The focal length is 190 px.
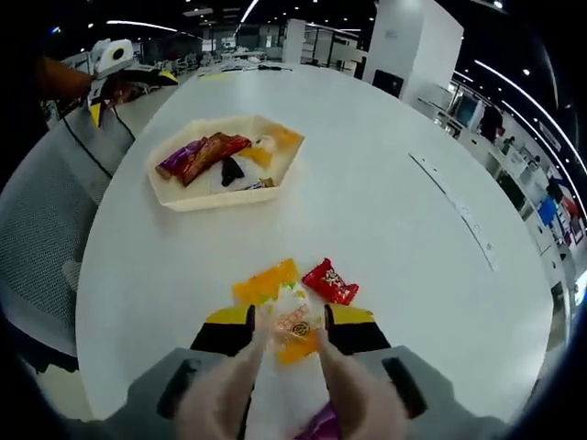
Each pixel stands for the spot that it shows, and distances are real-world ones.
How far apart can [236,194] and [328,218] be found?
9.9 cm

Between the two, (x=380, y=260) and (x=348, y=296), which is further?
(x=380, y=260)

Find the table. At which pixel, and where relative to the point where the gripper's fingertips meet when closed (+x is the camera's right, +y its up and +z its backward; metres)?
(385, 220), offset (0.103, 0.057, -0.086)

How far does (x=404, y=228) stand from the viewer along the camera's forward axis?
20.9cm

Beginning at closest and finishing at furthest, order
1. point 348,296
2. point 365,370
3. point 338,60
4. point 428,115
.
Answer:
point 365,370, point 348,296, point 428,115, point 338,60

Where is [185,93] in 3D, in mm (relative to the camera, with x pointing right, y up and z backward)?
(-375, 453, -500)

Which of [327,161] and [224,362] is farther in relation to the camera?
[327,161]

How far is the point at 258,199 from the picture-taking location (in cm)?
19.2

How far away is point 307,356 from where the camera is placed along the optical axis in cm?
11.9

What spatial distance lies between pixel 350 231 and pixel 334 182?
7.7 cm

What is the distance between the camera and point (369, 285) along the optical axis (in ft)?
0.526

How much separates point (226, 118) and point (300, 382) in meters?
0.360

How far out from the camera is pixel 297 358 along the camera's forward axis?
0.109m

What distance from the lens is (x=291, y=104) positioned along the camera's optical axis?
17.18 inches

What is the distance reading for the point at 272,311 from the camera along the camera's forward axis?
0.397 feet

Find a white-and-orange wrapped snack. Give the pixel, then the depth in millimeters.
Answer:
[294, 322], 119 millimeters

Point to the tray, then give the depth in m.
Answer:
(197,198), 0.159 m

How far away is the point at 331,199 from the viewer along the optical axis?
0.735 ft

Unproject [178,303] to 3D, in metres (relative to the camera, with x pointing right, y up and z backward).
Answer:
(-0.094, -0.069, -0.130)

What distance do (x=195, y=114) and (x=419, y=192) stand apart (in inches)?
19.31
